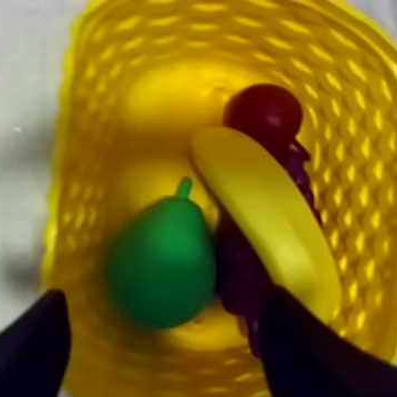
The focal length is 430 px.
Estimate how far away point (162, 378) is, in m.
0.22
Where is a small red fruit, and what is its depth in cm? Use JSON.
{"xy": [263, 109], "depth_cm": 24.0}
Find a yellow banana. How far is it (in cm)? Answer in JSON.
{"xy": [268, 226], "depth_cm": 20.3}
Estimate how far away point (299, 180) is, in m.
0.26
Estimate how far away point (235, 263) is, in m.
0.23
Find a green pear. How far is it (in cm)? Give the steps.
Pixel: (159, 265)
Edges: (117, 305), (209, 233)
Span in the image = sqrt((209 - 117)^2 + (305 - 233)^2) = 117 px
Real span ≈ 6.2 cm
Distance from the camera = focal length * real span / span in the image = 430 * 6.2 / 117 = 22.8 cm
